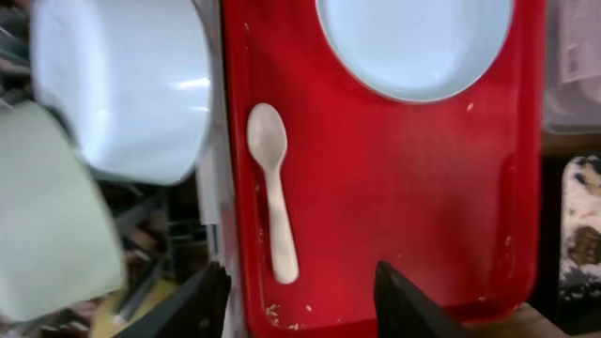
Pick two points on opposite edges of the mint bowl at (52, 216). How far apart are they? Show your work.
True size ≈ 9.1 cm
Edges: (62, 130), (62, 308)
Apparent size = 308 - 130 = 178 px
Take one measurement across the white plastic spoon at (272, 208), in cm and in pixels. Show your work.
True size ≈ 15.6 cm
Edges: (263, 103), (279, 281)
Apparent size = sqrt((279 - 263)^2 + (281 - 103)^2) = 179 px
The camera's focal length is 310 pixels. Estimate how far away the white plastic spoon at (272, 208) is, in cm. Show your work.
Depth = focal length * true size / apparent size = 310 * 15.6 / 179 = 27.0 cm
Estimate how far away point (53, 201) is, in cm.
13.8
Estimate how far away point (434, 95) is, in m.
0.271
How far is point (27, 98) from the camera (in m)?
0.211
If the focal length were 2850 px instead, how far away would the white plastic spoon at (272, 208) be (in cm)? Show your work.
Depth = focal length * true size / apparent size = 2850 * 15.6 / 179 = 248.4 cm
